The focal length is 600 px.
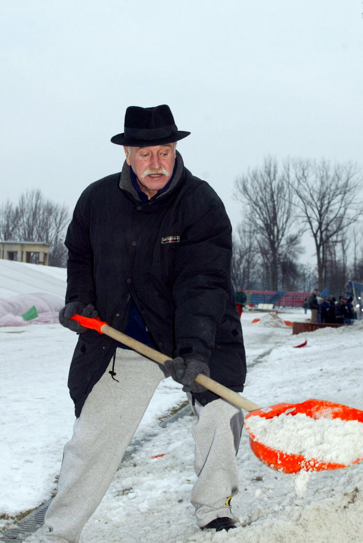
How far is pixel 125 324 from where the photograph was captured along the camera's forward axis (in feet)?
8.44

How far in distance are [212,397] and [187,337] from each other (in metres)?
0.32

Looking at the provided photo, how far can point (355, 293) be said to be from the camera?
18576 mm

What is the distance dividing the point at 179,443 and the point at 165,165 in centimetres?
231

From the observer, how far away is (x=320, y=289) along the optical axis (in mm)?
42884

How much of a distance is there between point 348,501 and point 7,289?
63.3 feet

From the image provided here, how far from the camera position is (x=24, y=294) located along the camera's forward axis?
19.5m

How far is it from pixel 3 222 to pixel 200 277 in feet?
171

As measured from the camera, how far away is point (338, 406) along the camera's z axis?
3.16 m

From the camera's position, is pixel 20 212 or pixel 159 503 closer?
pixel 159 503

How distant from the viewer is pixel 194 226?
253 cm

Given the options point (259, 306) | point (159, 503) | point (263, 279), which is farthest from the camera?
point (263, 279)

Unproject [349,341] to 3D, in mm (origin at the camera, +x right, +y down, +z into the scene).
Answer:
(3098, 1289, 11066)

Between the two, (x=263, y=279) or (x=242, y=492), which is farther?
(x=263, y=279)

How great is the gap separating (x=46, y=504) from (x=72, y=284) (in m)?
1.24

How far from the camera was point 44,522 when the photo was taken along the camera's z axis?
8.35ft

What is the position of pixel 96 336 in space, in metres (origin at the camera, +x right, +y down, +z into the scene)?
(-0.36, 0.27, 2.53)

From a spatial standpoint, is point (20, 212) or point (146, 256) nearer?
point (146, 256)

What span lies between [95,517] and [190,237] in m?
1.44

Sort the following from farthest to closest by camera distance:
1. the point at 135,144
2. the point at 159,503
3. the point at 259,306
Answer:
1. the point at 259,306
2. the point at 159,503
3. the point at 135,144

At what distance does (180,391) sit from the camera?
20.5 ft

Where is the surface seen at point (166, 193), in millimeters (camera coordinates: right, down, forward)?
(-62, -324, 2519)

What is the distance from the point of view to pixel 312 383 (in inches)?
255
